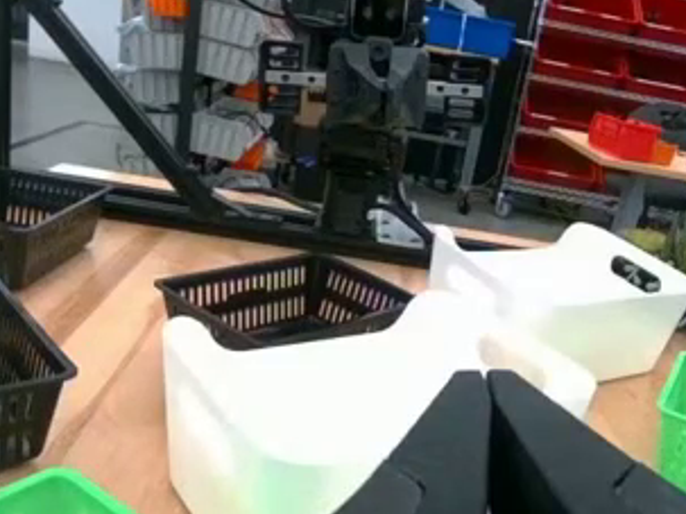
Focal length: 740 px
the spot at (136, 200) depth value: 76.6 centimeters
the spot at (623, 98) depth (from camera): 427.9 centimeters
the spot at (515, 295) distance to camera: 48.4 centimeters
nearer of the spot at (302, 406) and the spot at (241, 451): the spot at (241, 451)
the spot at (582, 112) depth from viewpoint: 441.6 centimeters
measured distance the spot at (302, 406) to the spot at (241, 451): 12.4 centimeters
lens-to-spot at (549, 100) distance: 444.3 centimeters
